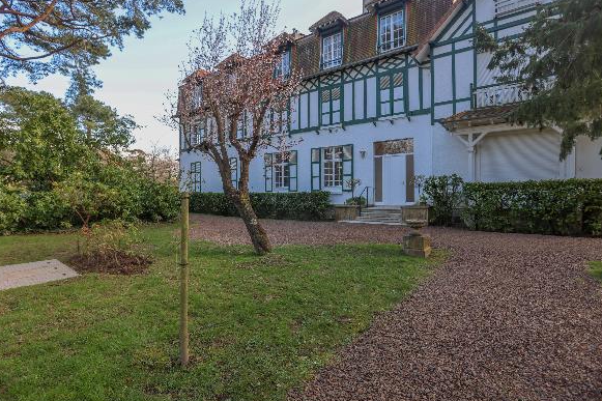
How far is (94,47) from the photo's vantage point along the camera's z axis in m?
11.1

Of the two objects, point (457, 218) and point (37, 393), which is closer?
point (37, 393)

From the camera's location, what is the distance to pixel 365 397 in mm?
2746

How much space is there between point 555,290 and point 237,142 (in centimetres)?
544

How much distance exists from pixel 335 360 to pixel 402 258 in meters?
3.58

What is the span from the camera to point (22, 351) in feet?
11.5

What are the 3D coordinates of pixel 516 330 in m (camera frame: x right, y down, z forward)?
(2.00, 1.20, 3.65)

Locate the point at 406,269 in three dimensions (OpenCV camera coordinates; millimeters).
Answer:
(1561, 1026, 5801)

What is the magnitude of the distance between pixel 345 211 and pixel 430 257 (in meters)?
8.06

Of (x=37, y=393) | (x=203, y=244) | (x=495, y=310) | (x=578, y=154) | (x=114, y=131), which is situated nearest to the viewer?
(x=37, y=393)

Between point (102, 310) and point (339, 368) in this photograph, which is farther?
point (102, 310)

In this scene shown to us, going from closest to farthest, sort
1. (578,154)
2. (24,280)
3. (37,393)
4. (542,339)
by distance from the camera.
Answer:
1. (37,393)
2. (542,339)
3. (24,280)
4. (578,154)

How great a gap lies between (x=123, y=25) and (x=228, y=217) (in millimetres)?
9558

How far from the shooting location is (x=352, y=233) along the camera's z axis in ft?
34.6

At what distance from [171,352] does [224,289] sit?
5.45 ft

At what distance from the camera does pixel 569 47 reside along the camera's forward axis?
2.97m

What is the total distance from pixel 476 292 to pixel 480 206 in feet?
21.1

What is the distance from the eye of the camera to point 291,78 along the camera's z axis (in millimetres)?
10928

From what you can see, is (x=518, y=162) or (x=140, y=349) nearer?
(x=140, y=349)

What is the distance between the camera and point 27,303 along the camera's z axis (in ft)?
15.8

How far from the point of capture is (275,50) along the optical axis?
9004 mm

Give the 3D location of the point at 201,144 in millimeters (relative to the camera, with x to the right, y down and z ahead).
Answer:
(-1764, -992, 6956)

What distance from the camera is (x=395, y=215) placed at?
13.6 meters
